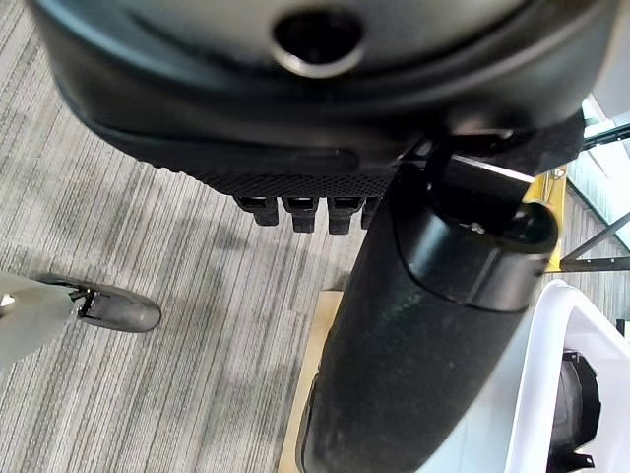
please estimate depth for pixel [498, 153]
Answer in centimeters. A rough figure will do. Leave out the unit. 6
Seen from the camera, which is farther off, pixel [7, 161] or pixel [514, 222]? pixel [7, 161]
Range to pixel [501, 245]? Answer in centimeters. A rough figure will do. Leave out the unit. 6
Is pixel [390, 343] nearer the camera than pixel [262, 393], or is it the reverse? pixel [390, 343]
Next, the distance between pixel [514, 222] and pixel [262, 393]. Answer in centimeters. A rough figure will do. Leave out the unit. 62
